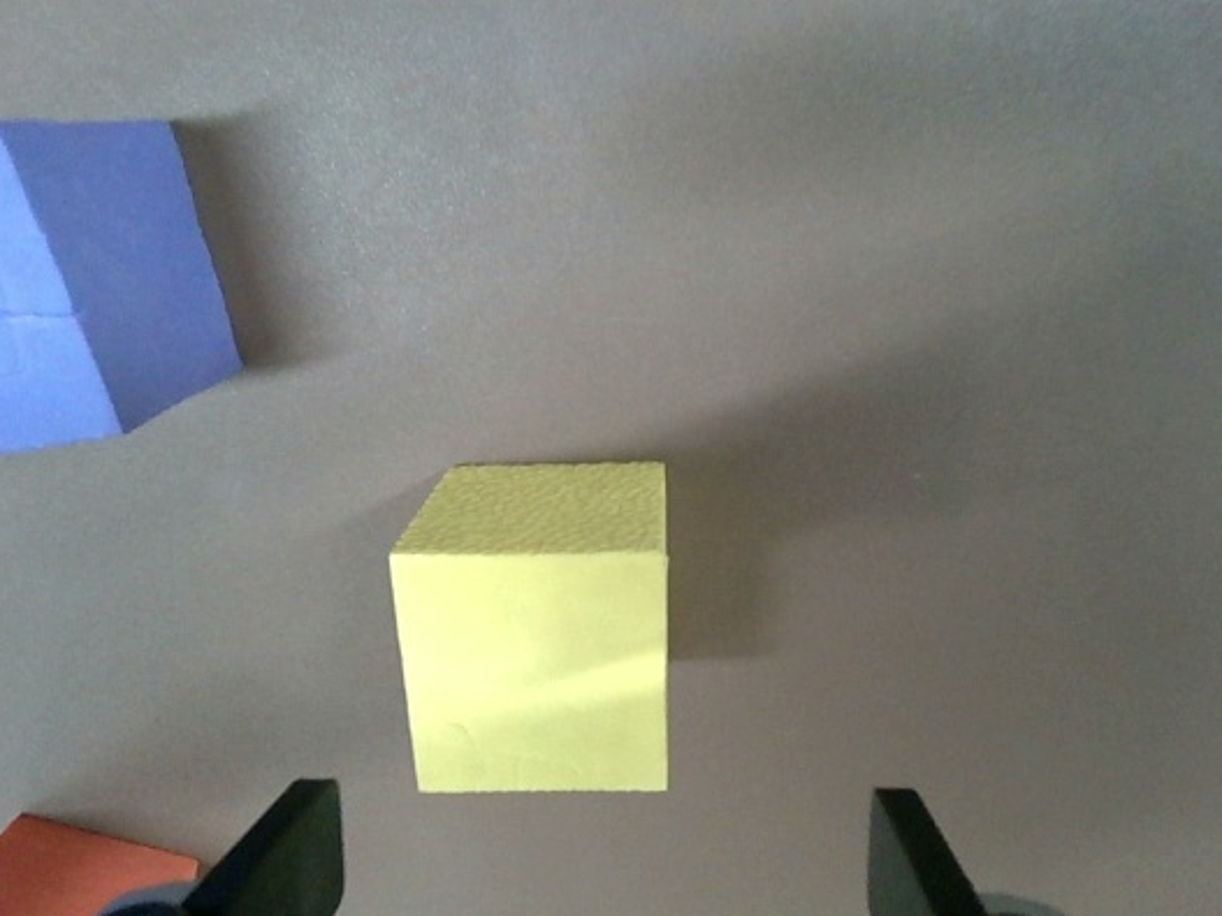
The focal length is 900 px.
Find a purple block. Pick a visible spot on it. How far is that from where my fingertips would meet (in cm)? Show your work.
Where the fingertips would meet: pixel (607, 834), depth ≈ 16.4 cm
Purple block: pixel (66, 286), depth ≈ 17.3 cm
Ahead = object depth − fingertip depth = 17.3 − 16.4 = 0.9 cm
Right of the fingertips ≈ -10.6 cm
Down from the fingertips ≈ -10.3 cm
Total distance = √(ahead² + right² + down²) = √(0.9² + (-10.6)² + (-10.3)²) = 14.8 cm
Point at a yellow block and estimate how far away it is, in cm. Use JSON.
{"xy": [536, 636], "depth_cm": 20.0}
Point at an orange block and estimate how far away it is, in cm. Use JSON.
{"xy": [54, 880], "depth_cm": 27.6}
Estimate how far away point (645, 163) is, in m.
0.219
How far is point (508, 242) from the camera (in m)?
0.226
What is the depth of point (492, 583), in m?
0.196
